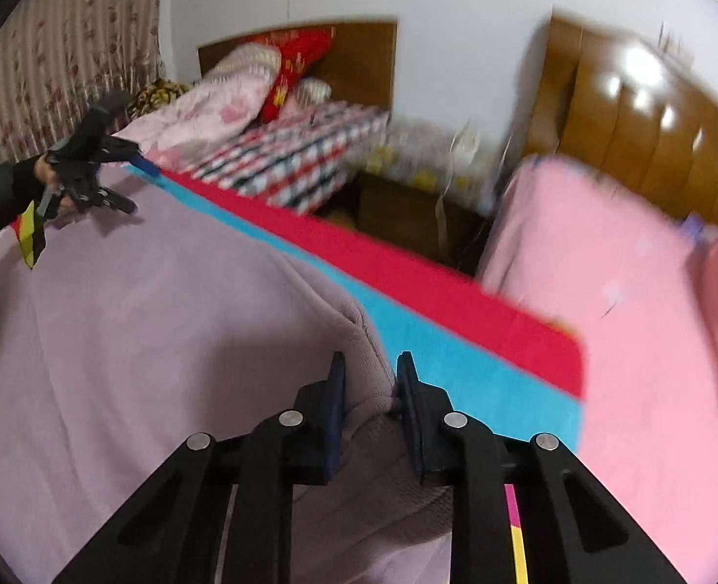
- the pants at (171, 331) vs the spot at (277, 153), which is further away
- It's the spot at (277, 153).
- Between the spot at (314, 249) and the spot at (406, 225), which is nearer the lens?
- The spot at (314, 249) is nearer.
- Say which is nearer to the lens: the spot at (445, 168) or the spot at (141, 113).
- It's the spot at (445, 168).
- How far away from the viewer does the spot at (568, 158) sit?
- 786 millimetres.
